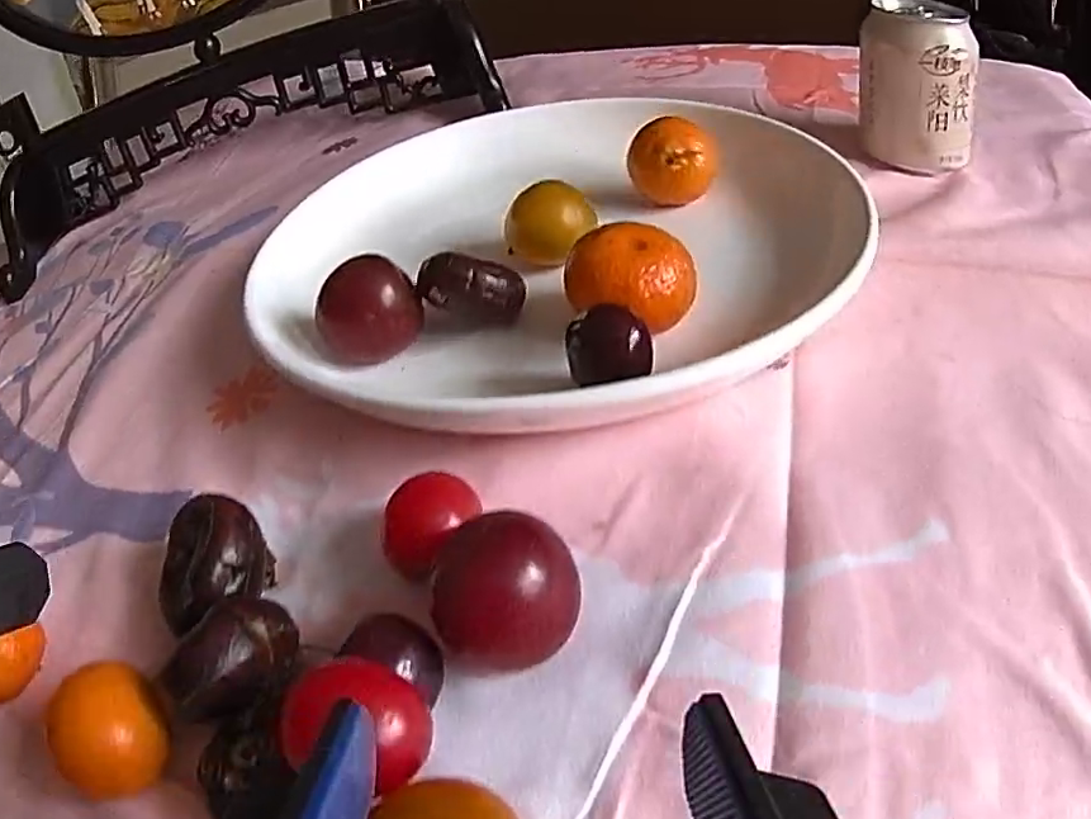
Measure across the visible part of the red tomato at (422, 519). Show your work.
Real size ≈ 3.0 cm
Edge pixels: (389, 559), (458, 477)
Apparent size = √((458 − 389)² + (559 − 477)²) = 107 px
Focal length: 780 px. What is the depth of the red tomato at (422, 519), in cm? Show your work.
Depth = focal length × real size / apparent size = 780 × 3.0 / 107 = 21.9 cm
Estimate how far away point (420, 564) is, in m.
0.210
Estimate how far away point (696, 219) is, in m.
0.329
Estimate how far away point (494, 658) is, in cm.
18.4
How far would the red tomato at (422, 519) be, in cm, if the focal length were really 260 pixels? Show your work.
Depth = focal length × real size / apparent size = 260 × 3.0 / 107 = 7.3 cm
